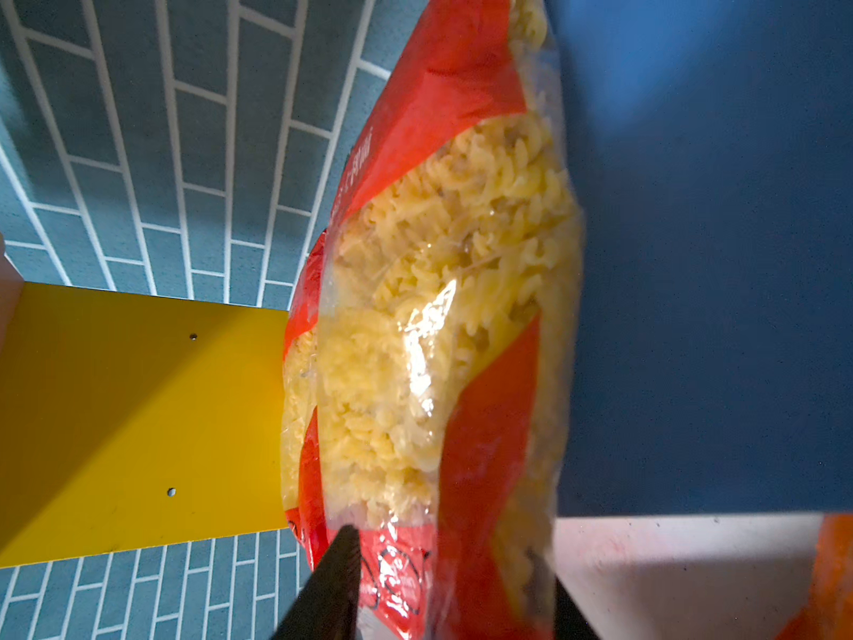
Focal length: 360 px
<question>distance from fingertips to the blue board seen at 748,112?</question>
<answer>Close to 11.6 cm.</answer>
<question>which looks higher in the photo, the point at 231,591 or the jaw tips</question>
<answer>The jaw tips are higher in the photo.</answer>
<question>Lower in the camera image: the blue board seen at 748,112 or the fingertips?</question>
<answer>In the camera image, the fingertips appear lower than the blue board seen at 748,112.</answer>
